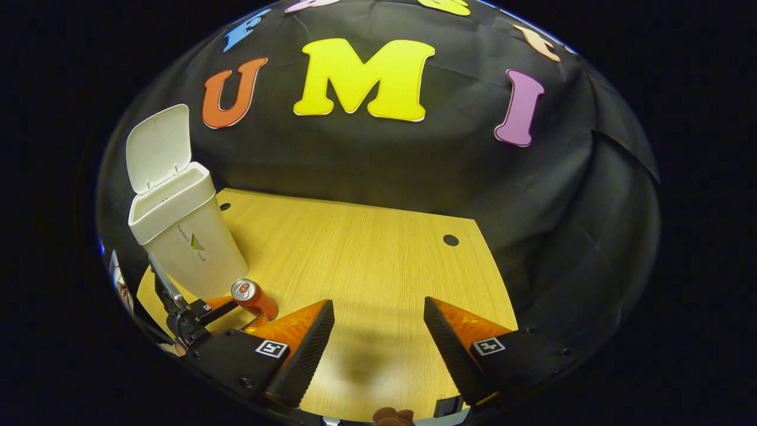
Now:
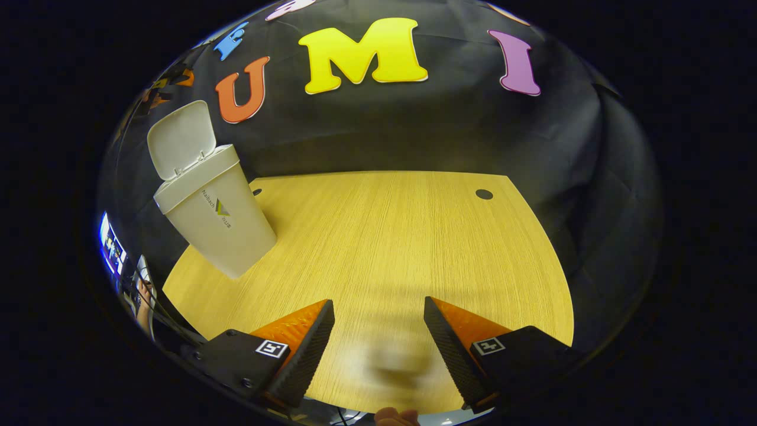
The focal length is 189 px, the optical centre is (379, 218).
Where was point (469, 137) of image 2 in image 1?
[448, 182]
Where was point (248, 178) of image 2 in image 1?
[218, 191]
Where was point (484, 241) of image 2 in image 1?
[446, 287]
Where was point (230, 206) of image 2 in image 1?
[204, 241]
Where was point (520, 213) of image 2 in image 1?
[482, 259]
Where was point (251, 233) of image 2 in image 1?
[226, 265]
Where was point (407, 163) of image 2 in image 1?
[381, 199]
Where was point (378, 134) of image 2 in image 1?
[359, 168]
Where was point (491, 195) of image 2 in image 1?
[457, 241]
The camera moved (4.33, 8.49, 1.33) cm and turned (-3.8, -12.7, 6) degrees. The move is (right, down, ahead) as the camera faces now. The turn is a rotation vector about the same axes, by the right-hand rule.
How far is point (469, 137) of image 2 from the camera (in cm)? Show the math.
In image 1: (448, 182)
Lens distortion: too large to triangulate
Estimated depth ≈ 46.9 cm
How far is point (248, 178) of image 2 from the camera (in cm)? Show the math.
In image 1: (218, 191)
Lens distortion: too large to triangulate
Estimated depth ≈ 74.1 cm
